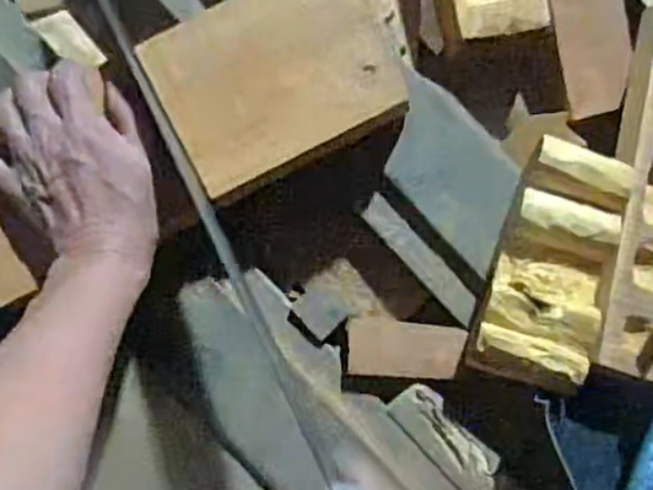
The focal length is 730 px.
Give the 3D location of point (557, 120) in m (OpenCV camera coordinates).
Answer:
(0.165, -0.086, 0.514)

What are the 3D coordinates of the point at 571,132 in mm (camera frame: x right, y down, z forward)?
(174, -78, 509)

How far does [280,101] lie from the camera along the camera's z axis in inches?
18.02

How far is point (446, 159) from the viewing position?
496mm

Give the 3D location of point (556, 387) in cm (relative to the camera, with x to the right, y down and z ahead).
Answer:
(14.4, 8.9, 43.9)

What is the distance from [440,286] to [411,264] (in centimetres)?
2.5

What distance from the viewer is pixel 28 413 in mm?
290

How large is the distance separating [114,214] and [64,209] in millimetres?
28

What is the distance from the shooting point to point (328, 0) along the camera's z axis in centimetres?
45.9

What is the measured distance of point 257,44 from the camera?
46.3 centimetres

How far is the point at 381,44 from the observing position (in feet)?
1.495

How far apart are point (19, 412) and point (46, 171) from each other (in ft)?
0.581

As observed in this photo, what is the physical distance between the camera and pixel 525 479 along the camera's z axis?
0.489 meters

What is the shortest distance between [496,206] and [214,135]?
190mm

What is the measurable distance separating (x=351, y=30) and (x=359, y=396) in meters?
0.236

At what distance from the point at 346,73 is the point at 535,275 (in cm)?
17.1

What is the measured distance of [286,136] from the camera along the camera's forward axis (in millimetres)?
456

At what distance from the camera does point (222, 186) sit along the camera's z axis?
0.456 meters
